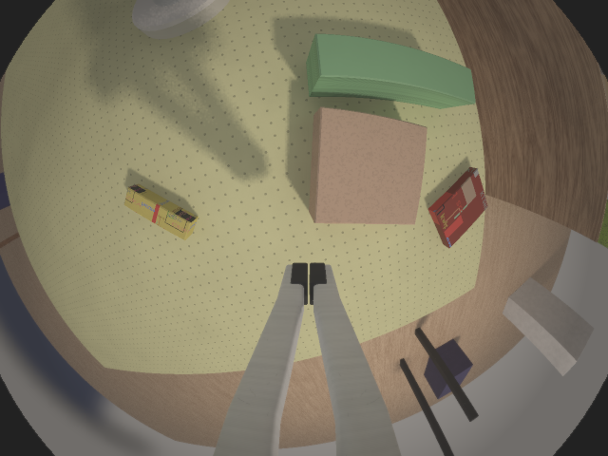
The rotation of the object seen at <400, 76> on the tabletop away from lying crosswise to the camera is 4°.
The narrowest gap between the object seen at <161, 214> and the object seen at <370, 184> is 8.6 centimeters.
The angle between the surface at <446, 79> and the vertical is 90°.
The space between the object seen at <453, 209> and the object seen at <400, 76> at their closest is 6.6 centimeters.
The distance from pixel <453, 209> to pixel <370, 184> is 10.1 centimeters.
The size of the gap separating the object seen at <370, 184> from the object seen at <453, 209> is 3.4 centimeters.
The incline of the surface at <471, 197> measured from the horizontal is 0°.
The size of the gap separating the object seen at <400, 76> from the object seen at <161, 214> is 12.1 centimeters.
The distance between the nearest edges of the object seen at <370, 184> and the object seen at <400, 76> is 1.4 centimeters.
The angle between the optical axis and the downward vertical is 21°.
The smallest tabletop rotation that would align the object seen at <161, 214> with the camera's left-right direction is 30°.
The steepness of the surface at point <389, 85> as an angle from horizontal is 88°.
